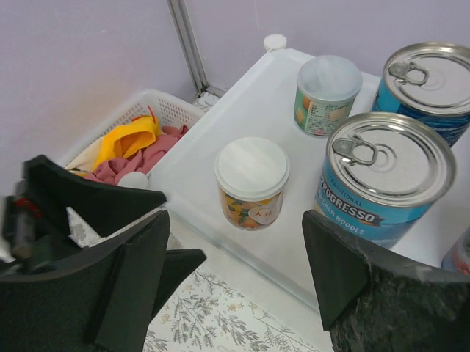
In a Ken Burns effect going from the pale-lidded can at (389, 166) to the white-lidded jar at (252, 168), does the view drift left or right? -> Left
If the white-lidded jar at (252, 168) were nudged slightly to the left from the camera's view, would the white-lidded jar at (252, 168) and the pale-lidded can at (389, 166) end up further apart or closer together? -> Further apart
